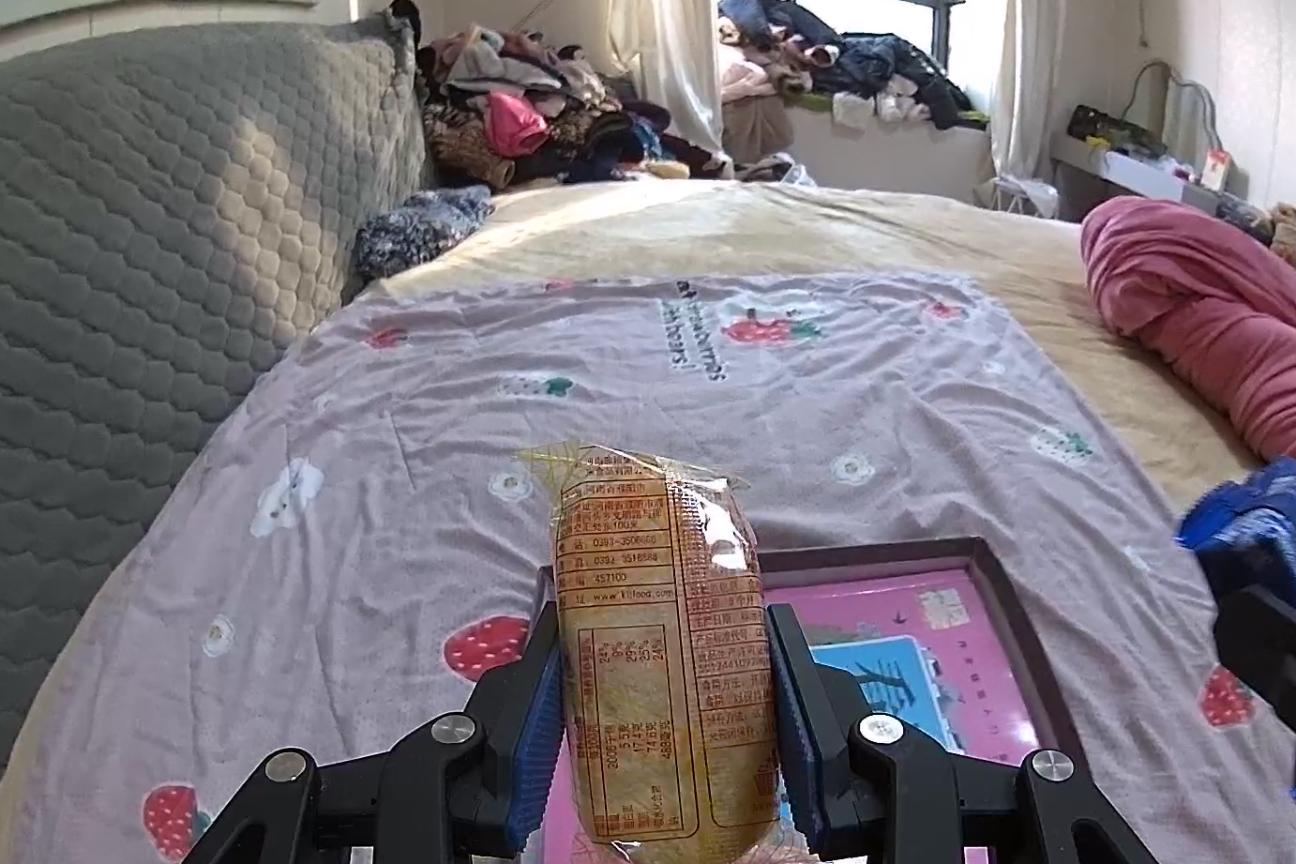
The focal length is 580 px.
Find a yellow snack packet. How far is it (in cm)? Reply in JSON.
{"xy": [654, 651], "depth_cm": 10.1}
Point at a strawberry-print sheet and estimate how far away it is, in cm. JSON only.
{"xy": [401, 427], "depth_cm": 51.3}
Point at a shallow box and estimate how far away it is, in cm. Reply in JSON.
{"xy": [977, 629], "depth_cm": 33.8}
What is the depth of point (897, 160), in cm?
235.1
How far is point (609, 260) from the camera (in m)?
0.891
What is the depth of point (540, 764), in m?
0.082
